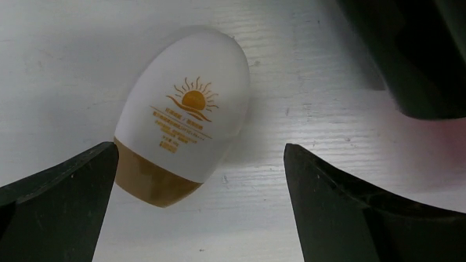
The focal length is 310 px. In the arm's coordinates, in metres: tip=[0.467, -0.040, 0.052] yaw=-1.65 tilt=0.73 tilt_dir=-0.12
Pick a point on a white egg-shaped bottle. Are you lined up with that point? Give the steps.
White egg-shaped bottle: at (184, 113)
Where the gripper would land, going straight down: (199, 145)
Gap right in the picture ≈ -0.007 m
Gap up in the picture ≈ 0.016 m
Picture right, in the arm's axes = (cos(yaw), sin(yaw)) = (cos(-1.65), sin(-1.65)) = (-0.079, -0.997)
Picture up, in the arm's axes = (-sin(yaw), cos(yaw)) = (0.997, -0.079)
Move = gap right · picture right + gap up · picture up = -0.007 · (-0.079, -0.997) + 0.016 · (0.997, -0.079) = (0.017, 0.006) m
Target = tip + move = (0.467, -0.040) + (0.017, 0.006) = (0.484, -0.034) m
Distance to move = √(0.017² + 0.006²) = 0.018 m
Lined up (within 0.02 m)? 0.018 < 0.02, so yes
